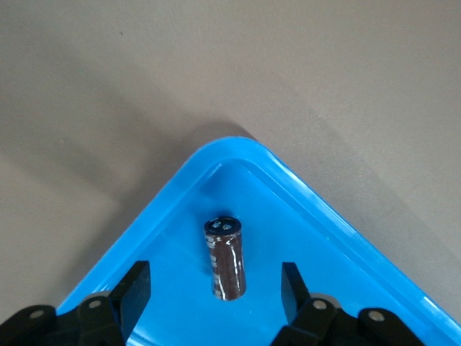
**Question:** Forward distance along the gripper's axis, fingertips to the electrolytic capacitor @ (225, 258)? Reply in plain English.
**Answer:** Around 42 millimeters to go.

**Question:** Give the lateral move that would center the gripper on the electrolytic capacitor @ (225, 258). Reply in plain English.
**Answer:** Maybe 5 millimeters to the right.

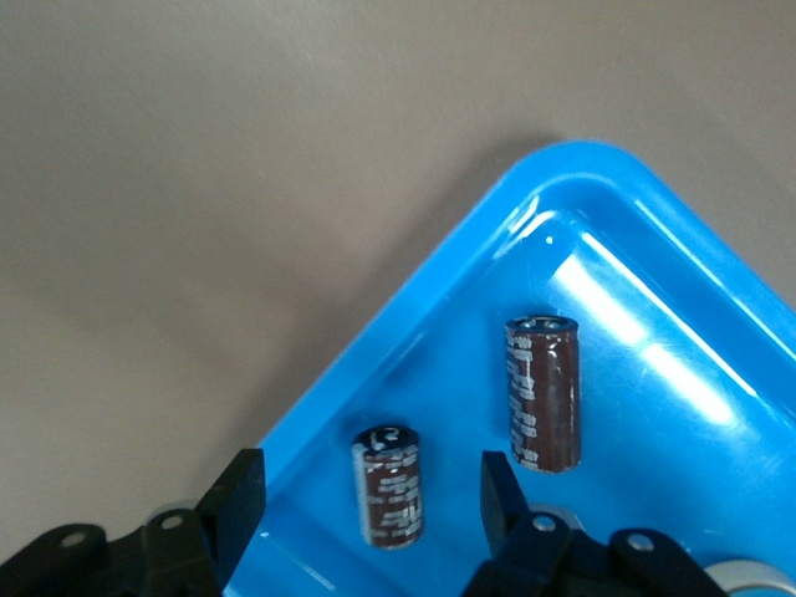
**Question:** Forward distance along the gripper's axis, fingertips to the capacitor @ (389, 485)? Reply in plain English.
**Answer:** Around 34 millimeters to go.

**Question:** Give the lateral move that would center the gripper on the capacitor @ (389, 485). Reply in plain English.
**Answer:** Maybe 5 millimeters to the right.

